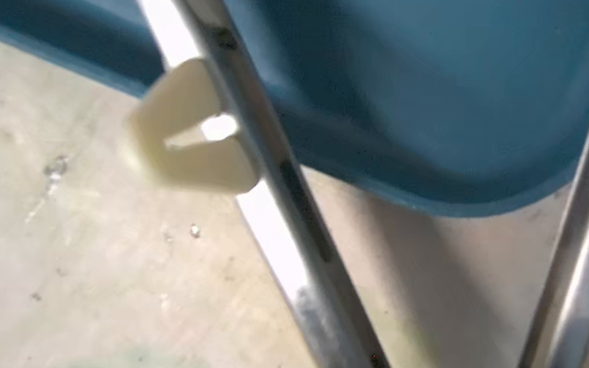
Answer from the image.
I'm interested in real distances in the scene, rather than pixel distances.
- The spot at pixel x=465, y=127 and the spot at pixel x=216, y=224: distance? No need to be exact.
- I get 6 cm.
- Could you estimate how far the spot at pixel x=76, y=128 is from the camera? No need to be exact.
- The spot at pixel x=76, y=128 sits about 13 cm away.
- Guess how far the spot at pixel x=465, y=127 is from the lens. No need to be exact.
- Depth: 11 cm.
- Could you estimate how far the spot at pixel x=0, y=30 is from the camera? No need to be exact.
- 11 cm.
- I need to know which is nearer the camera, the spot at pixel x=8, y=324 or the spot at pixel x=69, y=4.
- The nearer one is the spot at pixel x=69, y=4.
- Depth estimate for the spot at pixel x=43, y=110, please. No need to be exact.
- Looks like 13 cm.
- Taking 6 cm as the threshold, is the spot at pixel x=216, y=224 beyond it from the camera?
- Yes
